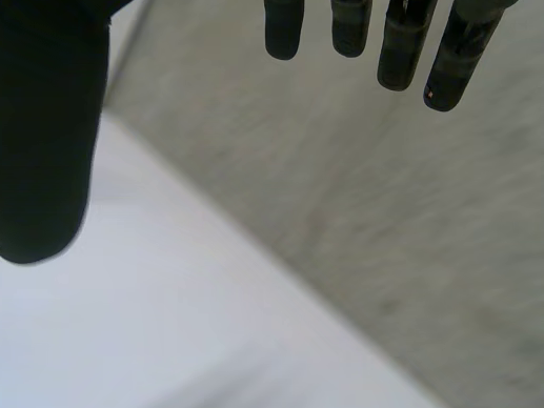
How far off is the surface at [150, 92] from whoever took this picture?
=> 36.1 inches.
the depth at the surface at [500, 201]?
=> Maybe 23.9 inches.
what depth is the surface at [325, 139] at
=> Depth: 28.7 inches.
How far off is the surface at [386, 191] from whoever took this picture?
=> Approximately 27.0 inches.
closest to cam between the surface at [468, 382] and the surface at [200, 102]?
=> The surface at [468, 382] is closer.
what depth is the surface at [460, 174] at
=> The surface at [460, 174] sits about 24.8 inches away.
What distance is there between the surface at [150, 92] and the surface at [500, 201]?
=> The distance is about 28.4 inches.
